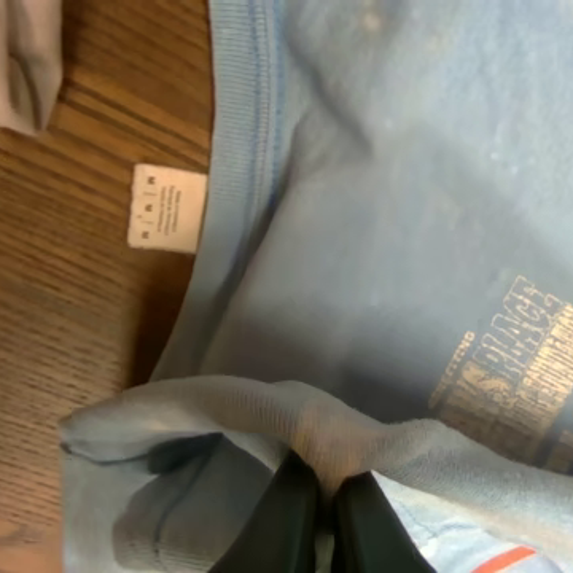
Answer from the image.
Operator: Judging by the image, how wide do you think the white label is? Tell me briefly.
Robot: About 22 millimeters.
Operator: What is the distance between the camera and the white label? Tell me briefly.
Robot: Maybe 168 millimeters.
